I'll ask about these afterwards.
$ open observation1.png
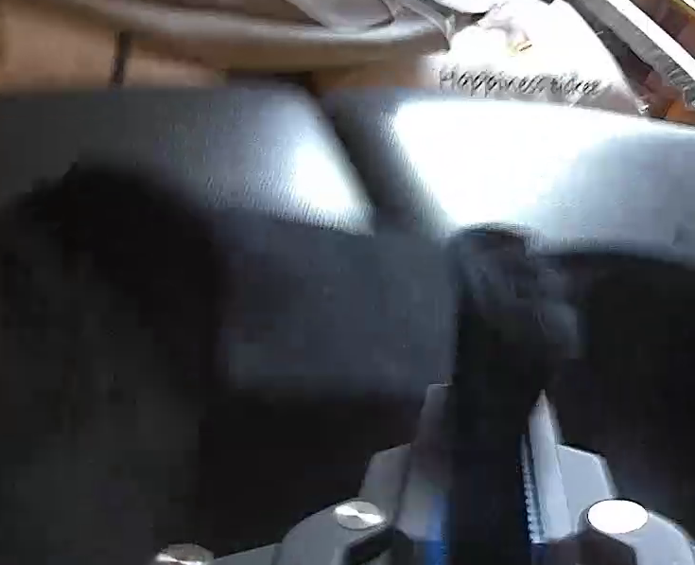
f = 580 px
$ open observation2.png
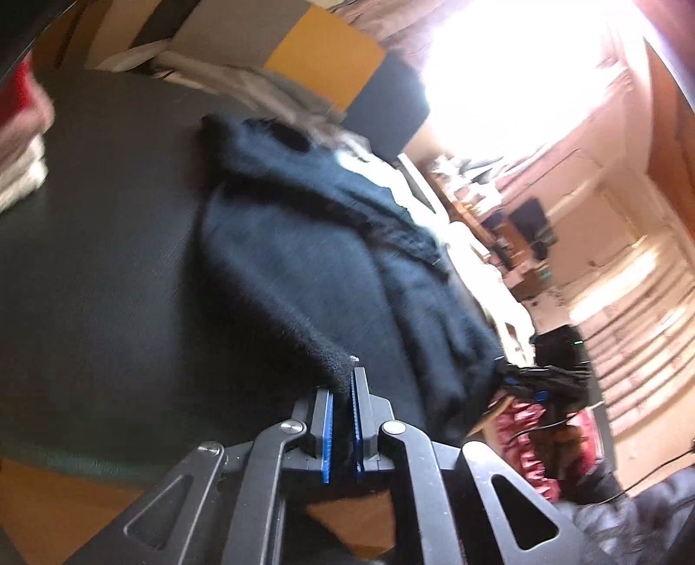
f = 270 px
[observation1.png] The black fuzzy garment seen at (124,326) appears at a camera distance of 7.3 in.
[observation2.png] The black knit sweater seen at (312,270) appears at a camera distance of 8.8 in.
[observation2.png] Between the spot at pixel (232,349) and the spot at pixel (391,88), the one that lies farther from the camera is the spot at pixel (391,88).
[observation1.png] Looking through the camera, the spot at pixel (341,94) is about 13.2 in away.
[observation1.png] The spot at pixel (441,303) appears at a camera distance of 9.0 in.
